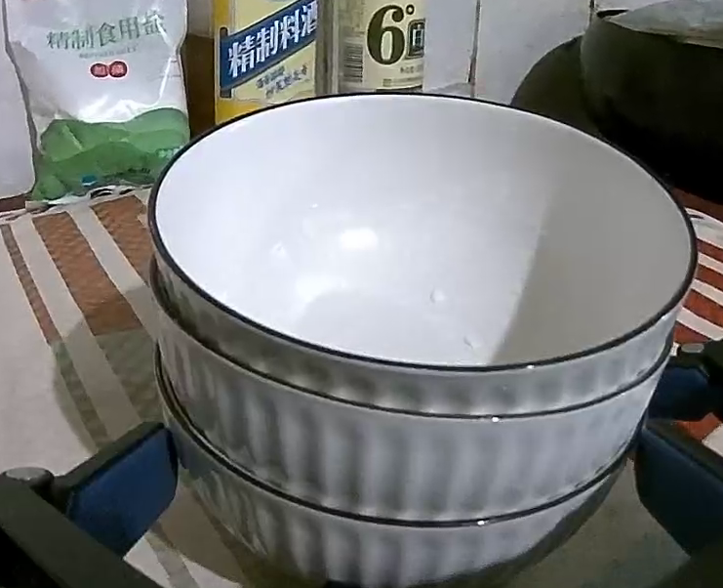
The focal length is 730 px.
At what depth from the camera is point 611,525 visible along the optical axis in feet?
0.656

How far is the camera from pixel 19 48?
1.259 ft

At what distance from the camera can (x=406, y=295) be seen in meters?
0.213

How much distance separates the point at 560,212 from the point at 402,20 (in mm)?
307

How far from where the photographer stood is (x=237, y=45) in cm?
40.8

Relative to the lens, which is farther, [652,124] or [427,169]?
[652,124]

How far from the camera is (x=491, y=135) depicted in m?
0.203

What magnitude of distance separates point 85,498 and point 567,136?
0.497ft

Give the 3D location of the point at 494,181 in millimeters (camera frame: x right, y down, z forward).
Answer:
(38, -33, 207)

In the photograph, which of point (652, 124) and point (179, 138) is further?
point (652, 124)

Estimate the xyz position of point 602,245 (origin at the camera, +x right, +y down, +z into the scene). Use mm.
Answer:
(62, -12, 182)

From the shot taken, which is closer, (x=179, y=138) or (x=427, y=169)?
(x=427, y=169)

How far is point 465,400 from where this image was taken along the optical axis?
109 millimetres

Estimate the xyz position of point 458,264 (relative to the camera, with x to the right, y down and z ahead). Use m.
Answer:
(0.028, -0.009, 0.212)

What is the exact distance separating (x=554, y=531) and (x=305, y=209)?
4.43 inches

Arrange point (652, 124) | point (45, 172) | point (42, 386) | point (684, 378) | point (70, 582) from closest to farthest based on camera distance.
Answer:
point (70, 582) → point (684, 378) → point (42, 386) → point (45, 172) → point (652, 124)

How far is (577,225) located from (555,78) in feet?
1.561

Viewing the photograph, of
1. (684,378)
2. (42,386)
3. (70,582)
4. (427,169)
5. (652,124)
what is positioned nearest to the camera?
(70,582)

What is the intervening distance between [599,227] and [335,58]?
345mm

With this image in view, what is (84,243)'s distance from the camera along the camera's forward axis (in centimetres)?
35.8

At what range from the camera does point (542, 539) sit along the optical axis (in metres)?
0.132

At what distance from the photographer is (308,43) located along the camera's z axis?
0.440 meters

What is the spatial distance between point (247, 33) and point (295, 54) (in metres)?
0.039
